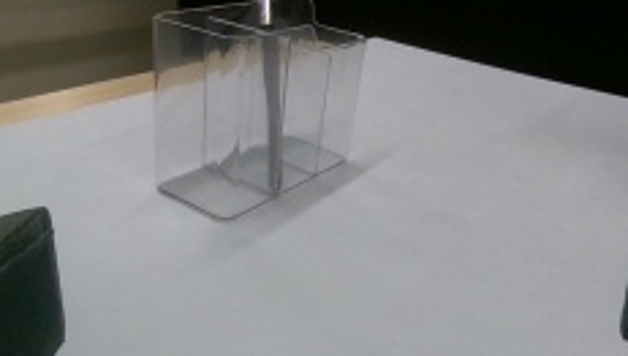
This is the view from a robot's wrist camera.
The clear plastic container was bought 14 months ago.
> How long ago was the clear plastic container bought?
It was bought 14 months ago.
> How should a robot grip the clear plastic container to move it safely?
Grip it gently by its sides and keep it upright so that nothing falls out and the plastic doesn't crack.
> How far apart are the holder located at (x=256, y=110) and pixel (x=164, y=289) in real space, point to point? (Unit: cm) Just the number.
10.3
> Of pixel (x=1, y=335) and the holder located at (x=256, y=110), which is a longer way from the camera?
holder located at (x=256, y=110)
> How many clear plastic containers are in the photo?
There is one clear plastic container.
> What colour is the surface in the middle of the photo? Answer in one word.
White
